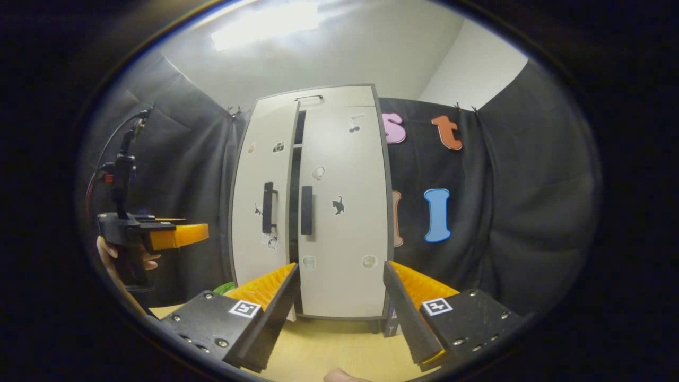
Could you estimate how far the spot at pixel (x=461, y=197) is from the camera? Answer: 30.8 in
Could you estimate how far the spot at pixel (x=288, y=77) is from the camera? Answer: 56.8 in
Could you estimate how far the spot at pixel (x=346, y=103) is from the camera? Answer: 22.4 in
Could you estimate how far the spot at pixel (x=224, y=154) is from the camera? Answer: 32.3 in
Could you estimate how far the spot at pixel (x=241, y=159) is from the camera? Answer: 22.0 in
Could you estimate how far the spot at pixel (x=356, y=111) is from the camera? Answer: 21.9 in
